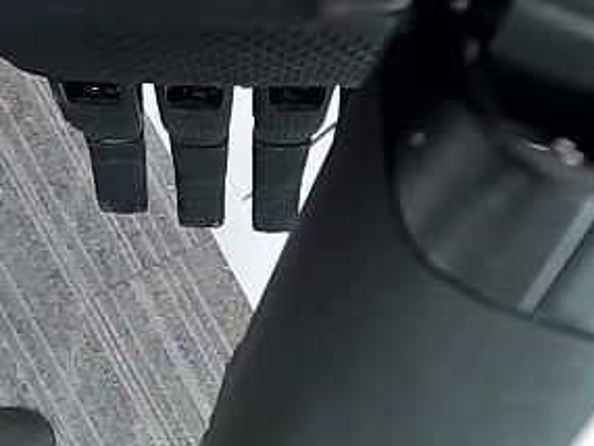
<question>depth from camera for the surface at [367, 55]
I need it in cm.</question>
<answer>Approximately 8.2 cm</answer>
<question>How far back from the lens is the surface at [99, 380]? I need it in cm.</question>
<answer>Approximately 60.3 cm</answer>
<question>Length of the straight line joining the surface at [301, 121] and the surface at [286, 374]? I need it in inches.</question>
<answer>Approximately 3.4 in</answer>
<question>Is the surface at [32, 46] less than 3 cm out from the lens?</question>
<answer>Nope</answer>
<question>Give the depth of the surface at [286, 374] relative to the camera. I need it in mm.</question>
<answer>Approximately 54 mm</answer>
